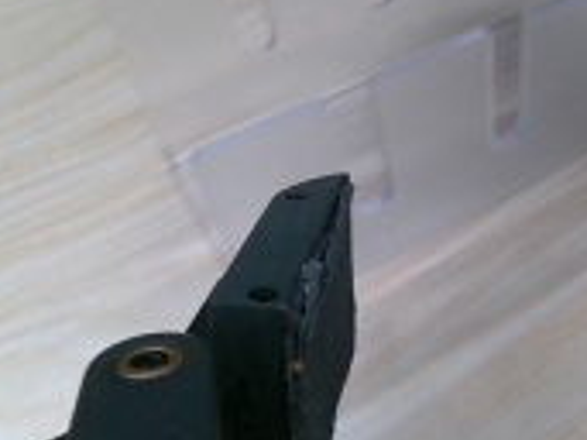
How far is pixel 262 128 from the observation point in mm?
143

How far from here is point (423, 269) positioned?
0.652ft

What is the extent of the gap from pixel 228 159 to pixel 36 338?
9.1cm

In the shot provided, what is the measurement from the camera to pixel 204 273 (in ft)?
0.689

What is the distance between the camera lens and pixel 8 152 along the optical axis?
248 millimetres

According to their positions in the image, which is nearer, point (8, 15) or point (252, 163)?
point (252, 163)

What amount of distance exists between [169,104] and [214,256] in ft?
0.143

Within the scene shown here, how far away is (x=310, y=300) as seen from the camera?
3.11 inches

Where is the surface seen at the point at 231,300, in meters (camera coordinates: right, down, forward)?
(-0.005, 0.008, 0.074)

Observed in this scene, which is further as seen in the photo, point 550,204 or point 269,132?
point 550,204

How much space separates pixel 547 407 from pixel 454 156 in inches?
2.53

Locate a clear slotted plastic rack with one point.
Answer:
(410, 111)

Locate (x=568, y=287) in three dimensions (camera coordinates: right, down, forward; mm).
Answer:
(72, 18, 188)

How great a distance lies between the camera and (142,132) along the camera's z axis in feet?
0.804

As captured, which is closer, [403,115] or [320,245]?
[320,245]

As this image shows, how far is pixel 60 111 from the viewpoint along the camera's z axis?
10.06 inches

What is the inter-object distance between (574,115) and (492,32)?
0.167 ft

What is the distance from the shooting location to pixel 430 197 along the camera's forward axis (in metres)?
0.187
